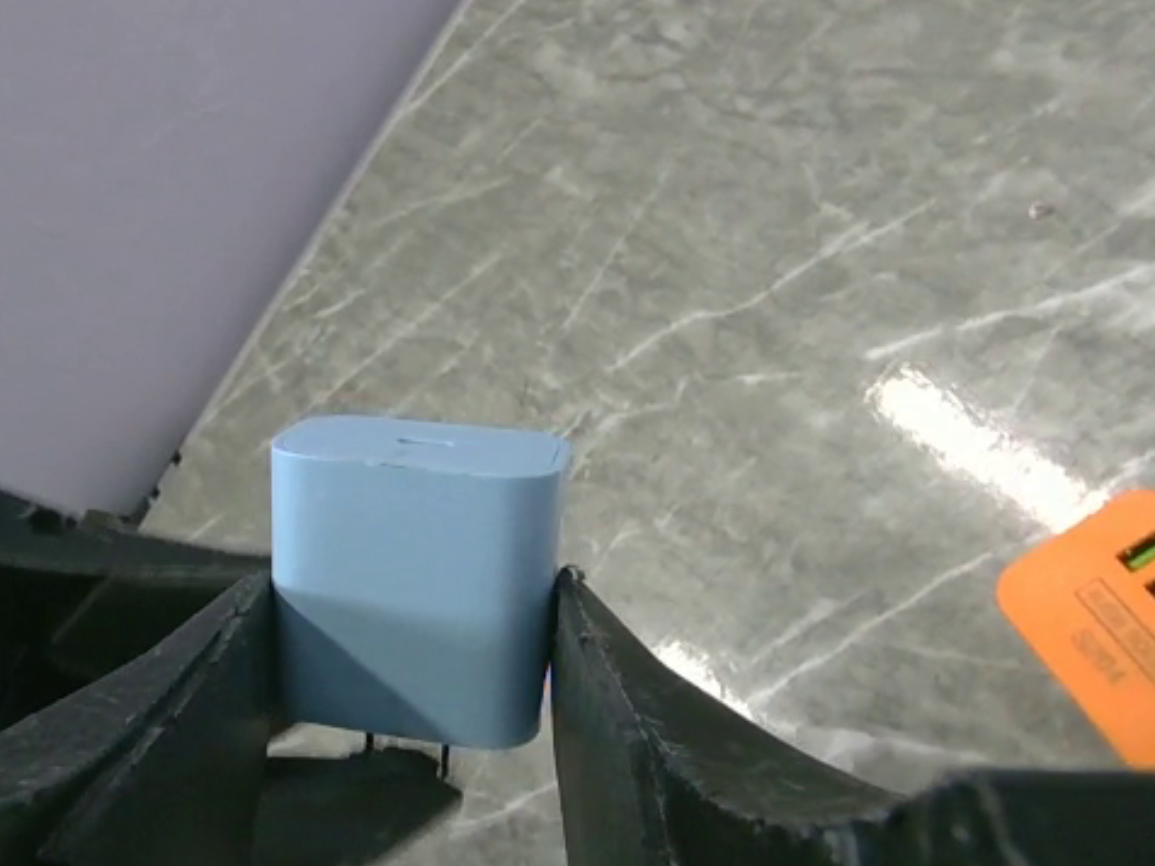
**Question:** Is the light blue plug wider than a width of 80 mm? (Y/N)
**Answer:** N

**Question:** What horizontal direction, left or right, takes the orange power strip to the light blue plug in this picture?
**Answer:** left

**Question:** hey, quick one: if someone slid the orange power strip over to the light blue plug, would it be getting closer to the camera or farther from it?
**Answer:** closer

